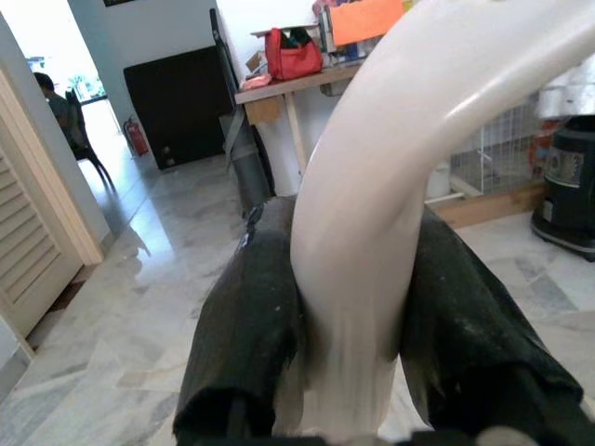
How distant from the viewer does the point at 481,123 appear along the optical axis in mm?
66

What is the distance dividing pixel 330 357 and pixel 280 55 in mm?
1350

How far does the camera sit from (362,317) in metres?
0.063

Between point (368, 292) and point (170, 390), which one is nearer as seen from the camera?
point (368, 292)

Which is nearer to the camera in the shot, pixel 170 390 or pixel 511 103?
pixel 511 103

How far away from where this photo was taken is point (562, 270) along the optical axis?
3.655 feet

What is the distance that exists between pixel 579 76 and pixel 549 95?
0.346 feet

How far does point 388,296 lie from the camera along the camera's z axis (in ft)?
0.205

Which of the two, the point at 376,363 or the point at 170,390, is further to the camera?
the point at 170,390

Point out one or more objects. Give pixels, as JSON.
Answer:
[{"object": "person", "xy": [56, 103]}, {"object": "cream dustpan handle", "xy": [367, 233]}]

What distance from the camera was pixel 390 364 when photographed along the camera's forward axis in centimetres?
7.7

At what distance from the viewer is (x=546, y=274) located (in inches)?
43.97

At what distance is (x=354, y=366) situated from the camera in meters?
0.071

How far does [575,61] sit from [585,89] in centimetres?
136.0

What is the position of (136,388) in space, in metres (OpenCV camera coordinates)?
(-0.456, 0.491, 1.067)

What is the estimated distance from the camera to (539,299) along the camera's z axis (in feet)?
3.406

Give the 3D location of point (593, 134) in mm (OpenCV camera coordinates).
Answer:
(846, -234, 1069)
